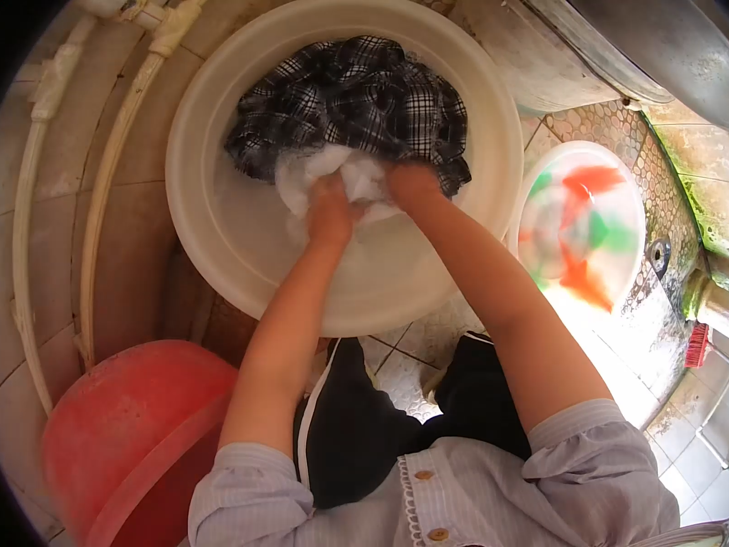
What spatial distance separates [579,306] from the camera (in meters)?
0.536

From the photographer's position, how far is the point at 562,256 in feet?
1.749

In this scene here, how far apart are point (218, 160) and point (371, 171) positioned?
0.811 feet

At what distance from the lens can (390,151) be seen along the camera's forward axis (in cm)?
37.5

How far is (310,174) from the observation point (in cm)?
40.1

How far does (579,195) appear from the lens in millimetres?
485

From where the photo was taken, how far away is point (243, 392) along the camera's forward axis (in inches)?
8.74

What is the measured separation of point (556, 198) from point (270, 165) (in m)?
0.576

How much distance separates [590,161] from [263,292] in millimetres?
653

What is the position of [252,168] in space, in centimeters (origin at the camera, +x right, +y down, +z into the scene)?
(-17.6, -16.2, 39.0)

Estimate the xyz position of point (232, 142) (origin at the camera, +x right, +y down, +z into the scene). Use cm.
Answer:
(-21.2, -20.7, 37.5)

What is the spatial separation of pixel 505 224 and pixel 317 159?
0.280 metres

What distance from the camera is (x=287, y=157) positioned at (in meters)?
0.389

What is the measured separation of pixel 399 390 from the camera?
64.7 cm

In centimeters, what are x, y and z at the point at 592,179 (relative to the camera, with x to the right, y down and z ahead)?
(49.2, -21.7, 43.8)

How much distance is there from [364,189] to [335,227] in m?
0.079

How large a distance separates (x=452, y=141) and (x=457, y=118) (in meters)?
0.037

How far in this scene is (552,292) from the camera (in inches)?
21.51
